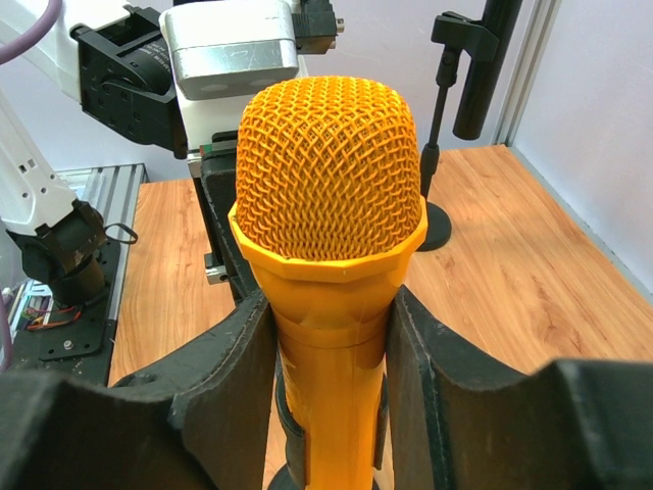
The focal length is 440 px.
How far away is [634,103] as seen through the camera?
0.609 metres

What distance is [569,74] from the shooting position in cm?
72.4

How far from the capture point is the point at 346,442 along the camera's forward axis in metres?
0.145

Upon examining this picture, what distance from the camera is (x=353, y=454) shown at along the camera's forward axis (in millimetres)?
151

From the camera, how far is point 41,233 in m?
0.467

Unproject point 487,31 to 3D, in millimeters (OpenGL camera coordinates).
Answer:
(169, 224, -454)

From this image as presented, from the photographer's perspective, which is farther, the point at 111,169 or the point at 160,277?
the point at 111,169

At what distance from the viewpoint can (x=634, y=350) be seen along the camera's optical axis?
1.766ft

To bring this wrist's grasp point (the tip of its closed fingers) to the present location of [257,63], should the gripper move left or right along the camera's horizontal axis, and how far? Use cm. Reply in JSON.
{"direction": "left", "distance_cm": 1.8}

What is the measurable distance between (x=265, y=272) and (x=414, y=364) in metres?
0.040

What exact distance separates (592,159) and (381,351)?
72.7 cm

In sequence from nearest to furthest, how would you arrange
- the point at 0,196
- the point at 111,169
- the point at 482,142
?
1. the point at 0,196
2. the point at 111,169
3. the point at 482,142

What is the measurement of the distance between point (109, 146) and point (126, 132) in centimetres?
56.6

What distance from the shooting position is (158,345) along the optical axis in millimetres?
540

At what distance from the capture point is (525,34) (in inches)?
30.34

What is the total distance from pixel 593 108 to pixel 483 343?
1.417 ft

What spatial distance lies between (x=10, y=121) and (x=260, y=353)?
44.8 centimetres

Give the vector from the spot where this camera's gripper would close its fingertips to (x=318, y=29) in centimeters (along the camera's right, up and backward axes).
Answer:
(0.2, 9.4, -0.5)

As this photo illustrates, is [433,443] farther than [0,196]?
No

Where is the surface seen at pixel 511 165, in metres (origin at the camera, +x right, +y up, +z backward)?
(0.352, 0.150, -0.826)

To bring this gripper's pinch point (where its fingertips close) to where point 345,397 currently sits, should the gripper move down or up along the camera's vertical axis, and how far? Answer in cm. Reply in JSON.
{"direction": "down", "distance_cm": 2.8}

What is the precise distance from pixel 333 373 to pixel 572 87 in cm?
78.4

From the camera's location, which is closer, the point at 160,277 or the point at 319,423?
the point at 319,423

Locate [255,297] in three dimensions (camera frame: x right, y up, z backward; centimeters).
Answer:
(-2.0, -1.5, -12.6)

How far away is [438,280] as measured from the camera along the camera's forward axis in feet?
2.035

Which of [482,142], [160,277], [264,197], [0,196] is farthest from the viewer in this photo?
[482,142]

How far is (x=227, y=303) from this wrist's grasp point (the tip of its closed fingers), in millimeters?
461
